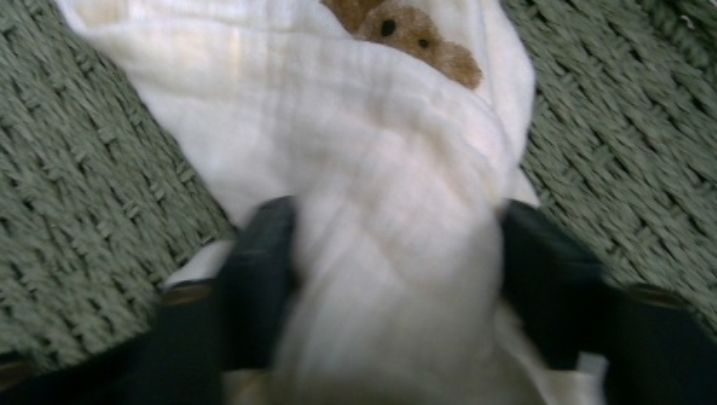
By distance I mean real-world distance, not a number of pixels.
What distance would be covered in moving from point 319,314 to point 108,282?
7.7cm

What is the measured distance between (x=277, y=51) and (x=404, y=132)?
0.134 feet

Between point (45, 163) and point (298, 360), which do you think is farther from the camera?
point (45, 163)

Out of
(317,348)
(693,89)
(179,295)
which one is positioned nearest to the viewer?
(179,295)

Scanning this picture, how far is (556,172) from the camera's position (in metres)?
0.116

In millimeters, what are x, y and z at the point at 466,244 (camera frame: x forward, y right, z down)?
(86, 25, 10)

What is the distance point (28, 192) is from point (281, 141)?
9.2cm

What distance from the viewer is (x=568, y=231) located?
0.376ft

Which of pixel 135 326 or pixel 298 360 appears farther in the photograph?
pixel 135 326

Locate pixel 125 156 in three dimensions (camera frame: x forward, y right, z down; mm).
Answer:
(122, -76, -15)

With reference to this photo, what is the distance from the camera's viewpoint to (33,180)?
0.122 metres

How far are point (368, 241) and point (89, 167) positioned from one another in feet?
0.326

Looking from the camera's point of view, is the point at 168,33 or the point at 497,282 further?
the point at 168,33

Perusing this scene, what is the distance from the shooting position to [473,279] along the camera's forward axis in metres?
0.085

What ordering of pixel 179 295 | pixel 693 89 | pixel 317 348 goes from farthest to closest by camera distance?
1. pixel 693 89
2. pixel 317 348
3. pixel 179 295

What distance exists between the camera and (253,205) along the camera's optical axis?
0.098 m

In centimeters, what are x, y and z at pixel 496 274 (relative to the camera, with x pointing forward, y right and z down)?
(8.6, 3.2, 1.7)

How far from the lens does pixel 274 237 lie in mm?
78

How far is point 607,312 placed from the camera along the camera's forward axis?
64 millimetres

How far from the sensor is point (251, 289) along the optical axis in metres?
0.069

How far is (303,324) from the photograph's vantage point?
3.40 inches

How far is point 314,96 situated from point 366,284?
0.158 feet
